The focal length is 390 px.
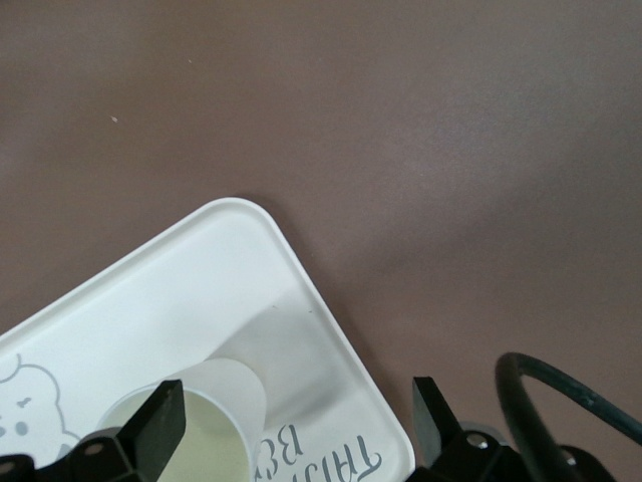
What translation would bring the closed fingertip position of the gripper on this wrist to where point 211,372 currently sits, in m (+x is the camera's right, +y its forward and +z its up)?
(-0.051, 0.050, -0.012)

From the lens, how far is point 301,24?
0.257 meters

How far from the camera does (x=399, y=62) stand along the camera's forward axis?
9.98 inches

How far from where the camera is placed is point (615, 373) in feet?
0.796

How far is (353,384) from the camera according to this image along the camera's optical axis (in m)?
0.249

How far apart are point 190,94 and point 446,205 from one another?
0.185 m

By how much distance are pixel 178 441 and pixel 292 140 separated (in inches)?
7.24

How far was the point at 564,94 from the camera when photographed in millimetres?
248

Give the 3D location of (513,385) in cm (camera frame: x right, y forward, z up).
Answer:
(5.5, 11.1, -4.1)

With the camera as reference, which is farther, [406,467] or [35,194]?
[35,194]

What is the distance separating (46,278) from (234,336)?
0.444 feet

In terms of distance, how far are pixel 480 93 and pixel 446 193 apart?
6.9cm

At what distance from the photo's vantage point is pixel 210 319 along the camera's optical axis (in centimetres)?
25.4

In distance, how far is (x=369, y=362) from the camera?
0.251 metres

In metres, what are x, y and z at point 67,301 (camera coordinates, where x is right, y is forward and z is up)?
(-0.168, 0.252, -0.039)

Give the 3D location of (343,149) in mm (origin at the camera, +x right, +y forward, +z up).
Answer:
(13, 254, 61)

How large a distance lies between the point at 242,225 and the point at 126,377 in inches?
5.01

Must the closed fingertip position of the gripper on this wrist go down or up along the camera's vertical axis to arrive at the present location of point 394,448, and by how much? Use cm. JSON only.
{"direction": "down", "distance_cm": 7.1}

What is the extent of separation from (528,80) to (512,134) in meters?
0.036

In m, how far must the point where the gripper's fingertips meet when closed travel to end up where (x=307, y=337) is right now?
0.087

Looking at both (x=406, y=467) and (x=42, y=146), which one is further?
(x=42, y=146)

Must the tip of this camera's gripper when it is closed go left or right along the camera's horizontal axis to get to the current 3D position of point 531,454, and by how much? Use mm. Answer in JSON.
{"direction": "right", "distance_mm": 61}

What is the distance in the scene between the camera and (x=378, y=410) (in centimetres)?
24.7

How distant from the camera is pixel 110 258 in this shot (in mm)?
260
